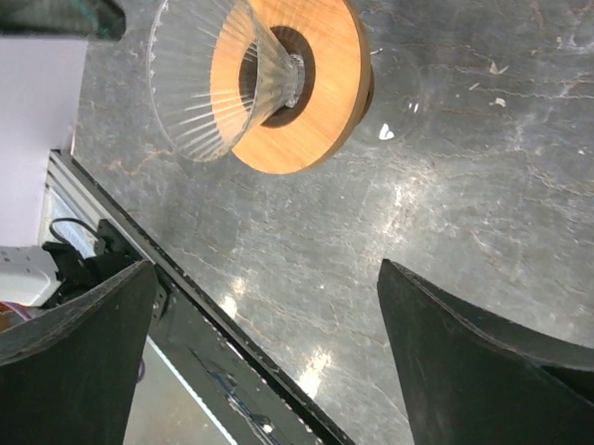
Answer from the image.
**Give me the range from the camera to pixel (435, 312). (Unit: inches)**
4.0 in, roughly.

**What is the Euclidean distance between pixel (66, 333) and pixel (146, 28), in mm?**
Somewhere around 582 mm.

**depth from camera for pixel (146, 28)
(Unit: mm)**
The depth is 566 mm.

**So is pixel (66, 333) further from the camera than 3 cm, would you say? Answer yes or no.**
Yes

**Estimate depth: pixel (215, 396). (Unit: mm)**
Looks like 574 mm.

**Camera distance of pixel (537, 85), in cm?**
The camera is 31.2 cm from pixel (537, 85).

